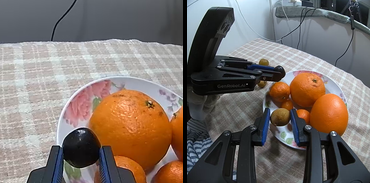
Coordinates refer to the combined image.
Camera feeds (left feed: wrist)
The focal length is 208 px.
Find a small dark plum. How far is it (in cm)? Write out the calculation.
Position in the image: (81, 152)
Edges: (71, 131), (89, 165)
Apparent size = sqrt((89 - 71)**2 + (165 - 131)**2) = 38 px
Real size ~ 2.3 cm
Distance from the camera = focal length * real size / apparent size = 208 * 2.3 / 38 = 12.6 cm
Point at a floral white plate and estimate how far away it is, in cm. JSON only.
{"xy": [85, 94], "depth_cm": 20.1}
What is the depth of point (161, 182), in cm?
15.5
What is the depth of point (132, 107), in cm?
15.7
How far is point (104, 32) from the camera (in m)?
0.515
